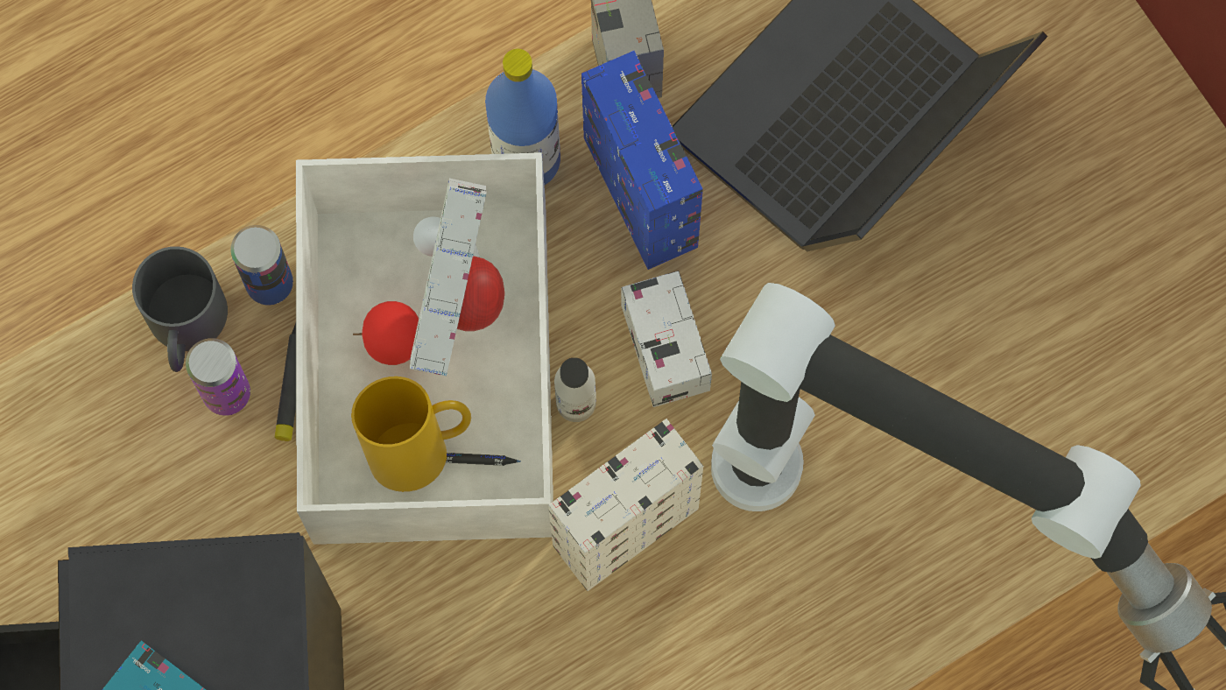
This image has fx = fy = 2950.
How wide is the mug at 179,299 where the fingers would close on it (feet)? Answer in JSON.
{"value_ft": 0.3}
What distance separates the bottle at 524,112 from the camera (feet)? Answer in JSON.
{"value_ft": 10.1}
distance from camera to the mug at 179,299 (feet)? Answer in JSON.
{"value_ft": 10.7}
